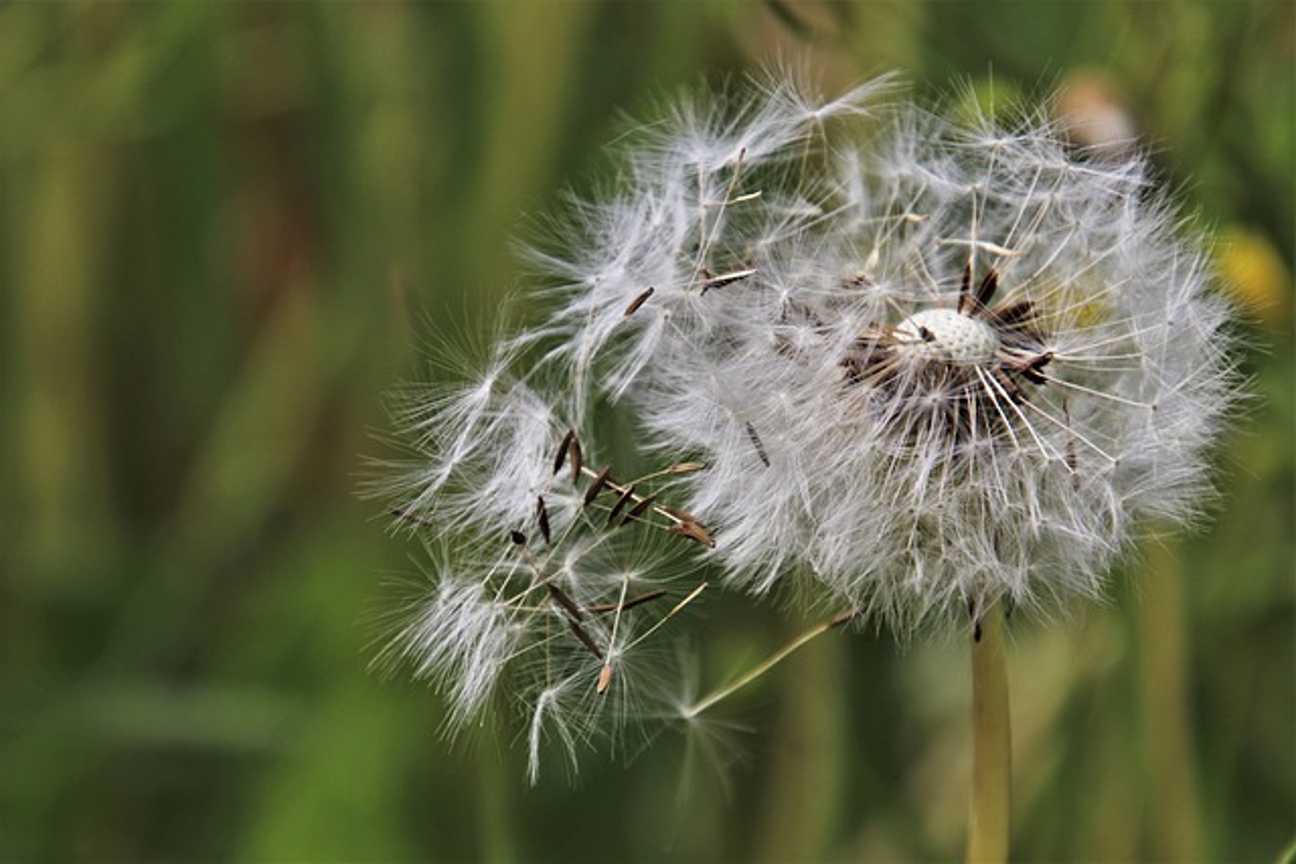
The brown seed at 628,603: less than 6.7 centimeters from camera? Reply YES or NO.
NO
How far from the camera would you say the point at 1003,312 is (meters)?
around 0.164 meters
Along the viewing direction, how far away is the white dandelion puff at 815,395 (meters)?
around 0.159 meters
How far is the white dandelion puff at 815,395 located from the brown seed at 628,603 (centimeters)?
around 1.6 centimeters
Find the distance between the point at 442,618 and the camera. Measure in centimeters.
around 16.4 centimeters
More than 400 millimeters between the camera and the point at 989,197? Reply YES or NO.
NO
